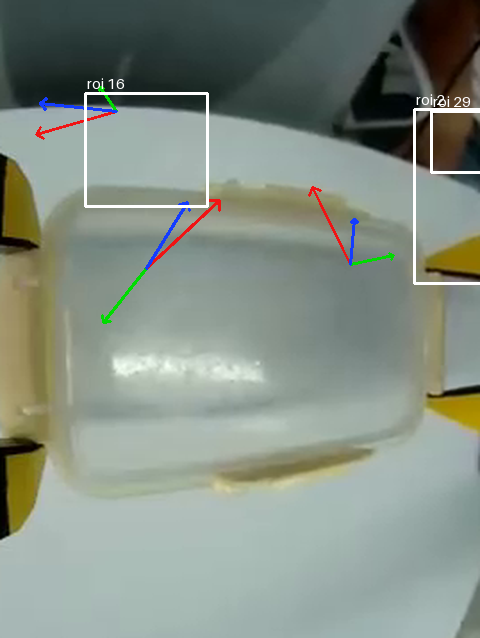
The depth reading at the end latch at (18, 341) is 107mm.
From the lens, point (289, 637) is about 261mm away.
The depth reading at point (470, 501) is 341mm.
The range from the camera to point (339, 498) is 276mm.
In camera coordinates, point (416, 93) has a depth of 474mm.
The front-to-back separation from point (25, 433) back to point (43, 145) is 107mm.
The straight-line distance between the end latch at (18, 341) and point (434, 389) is 187mm.
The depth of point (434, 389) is 174mm.
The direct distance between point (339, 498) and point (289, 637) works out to 157mm.
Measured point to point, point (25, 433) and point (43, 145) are 197mm apart.
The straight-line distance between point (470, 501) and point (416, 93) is 580mm.
